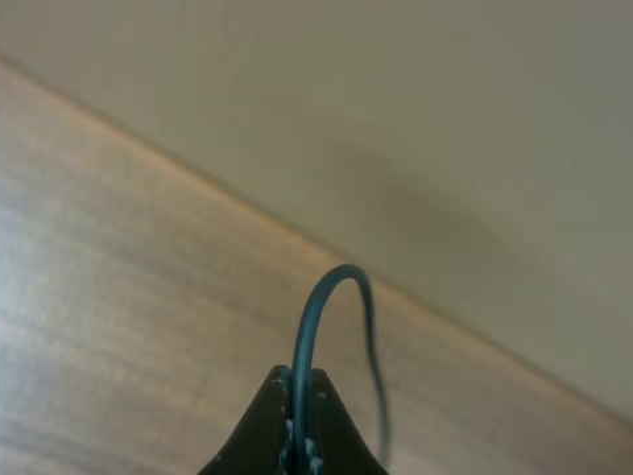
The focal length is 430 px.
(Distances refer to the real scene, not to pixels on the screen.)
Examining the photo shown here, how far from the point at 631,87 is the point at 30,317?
38.4 cm

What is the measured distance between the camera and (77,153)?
35.3 centimetres

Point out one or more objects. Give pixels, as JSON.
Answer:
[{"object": "cable", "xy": [322, 297]}]

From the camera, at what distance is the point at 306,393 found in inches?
3.27

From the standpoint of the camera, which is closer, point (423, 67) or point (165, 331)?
point (423, 67)

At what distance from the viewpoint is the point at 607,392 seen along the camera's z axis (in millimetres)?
471

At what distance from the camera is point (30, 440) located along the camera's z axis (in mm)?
262

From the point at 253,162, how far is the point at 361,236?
11.6 centimetres

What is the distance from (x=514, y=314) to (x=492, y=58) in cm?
26.7

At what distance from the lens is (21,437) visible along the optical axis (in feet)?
0.86

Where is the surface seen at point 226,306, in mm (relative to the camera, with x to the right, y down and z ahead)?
(-75, 57, 354)

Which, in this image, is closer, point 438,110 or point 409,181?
point 438,110

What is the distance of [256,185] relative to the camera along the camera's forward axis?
37.5 cm

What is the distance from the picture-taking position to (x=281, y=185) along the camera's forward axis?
0.36 m

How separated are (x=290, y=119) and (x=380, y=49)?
0.279 feet

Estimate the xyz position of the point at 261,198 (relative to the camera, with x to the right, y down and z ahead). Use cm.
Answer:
(-5.0, -3.5, 38.7)

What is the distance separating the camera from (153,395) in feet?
0.99

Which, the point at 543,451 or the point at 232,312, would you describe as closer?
the point at 232,312
